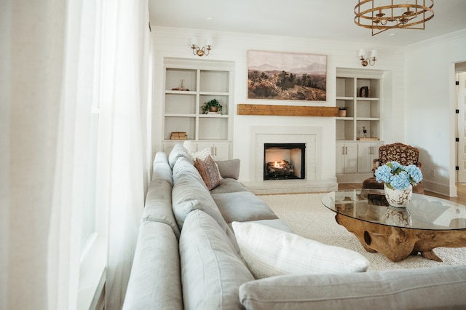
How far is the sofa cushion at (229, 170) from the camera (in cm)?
402.7
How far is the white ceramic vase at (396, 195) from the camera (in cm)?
269.5
